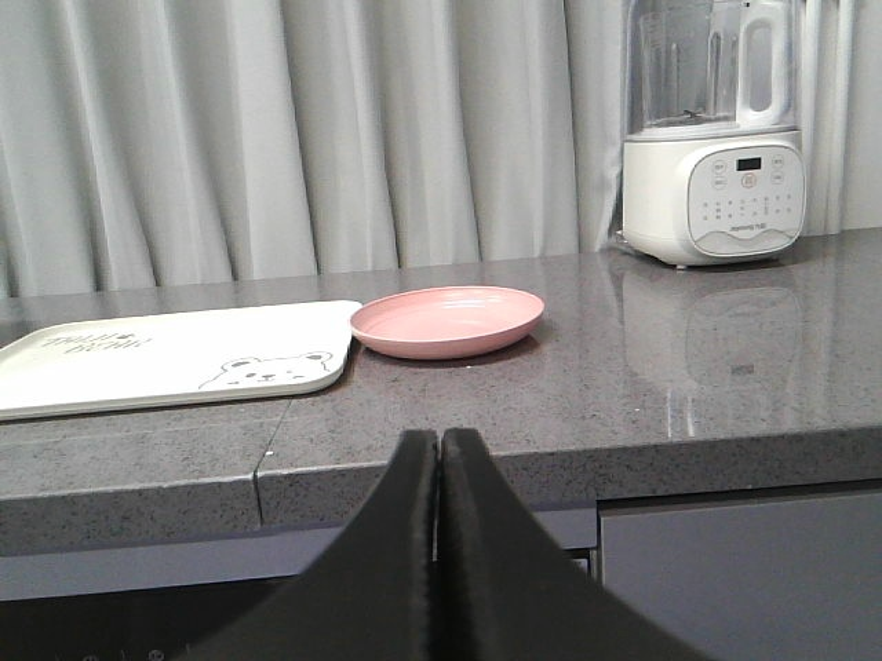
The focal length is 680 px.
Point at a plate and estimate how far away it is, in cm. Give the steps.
Position in the image: (448, 321)
Edge pixels: (350, 323), (538, 323)
Size in pixels = 538 − 350 = 188 px
Real size ≈ 19.3 cm
Depth = focal length × real size / size in pixels = 680 × 19.3 / 188 = 69.8 cm
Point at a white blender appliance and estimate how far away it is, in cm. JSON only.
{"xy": [710, 153], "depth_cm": 82.3}
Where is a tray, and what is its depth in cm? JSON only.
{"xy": [153, 355], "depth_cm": 69.8}
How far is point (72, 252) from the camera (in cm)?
106.0
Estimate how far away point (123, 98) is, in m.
1.008
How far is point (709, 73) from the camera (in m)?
0.877
